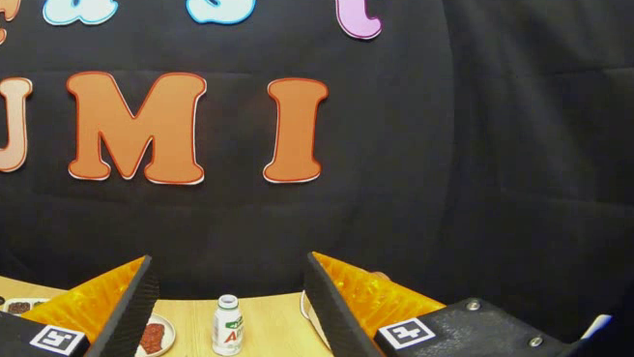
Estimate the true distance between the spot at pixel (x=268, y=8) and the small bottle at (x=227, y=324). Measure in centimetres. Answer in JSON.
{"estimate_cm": 83.9}
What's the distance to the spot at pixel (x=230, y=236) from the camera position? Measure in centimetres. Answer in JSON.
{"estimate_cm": 80.6}
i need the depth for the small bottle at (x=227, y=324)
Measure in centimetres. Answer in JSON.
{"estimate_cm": 48.9}
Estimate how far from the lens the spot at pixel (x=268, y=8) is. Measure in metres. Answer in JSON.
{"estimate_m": 0.706}
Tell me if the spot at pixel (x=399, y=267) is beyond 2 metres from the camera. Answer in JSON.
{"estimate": false}
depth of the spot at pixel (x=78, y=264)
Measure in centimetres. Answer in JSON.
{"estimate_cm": 69.4}
